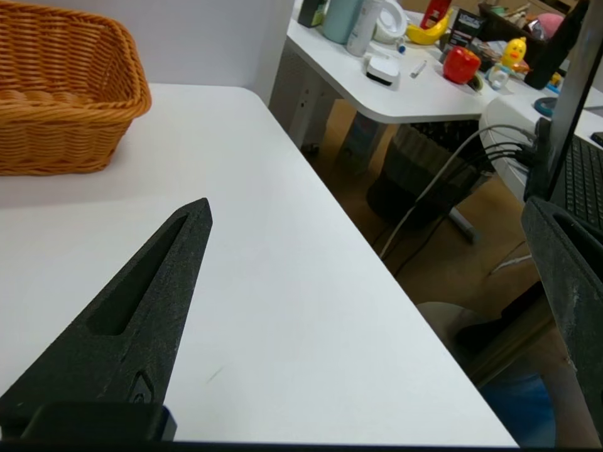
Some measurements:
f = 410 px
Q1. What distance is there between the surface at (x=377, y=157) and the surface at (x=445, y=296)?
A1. About 755 mm.

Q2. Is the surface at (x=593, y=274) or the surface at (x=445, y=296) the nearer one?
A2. The surface at (x=593, y=274).

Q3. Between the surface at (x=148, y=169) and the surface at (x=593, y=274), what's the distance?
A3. About 416 mm.

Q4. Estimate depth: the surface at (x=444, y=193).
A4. About 1545 mm.

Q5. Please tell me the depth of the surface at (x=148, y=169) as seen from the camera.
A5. About 430 mm.

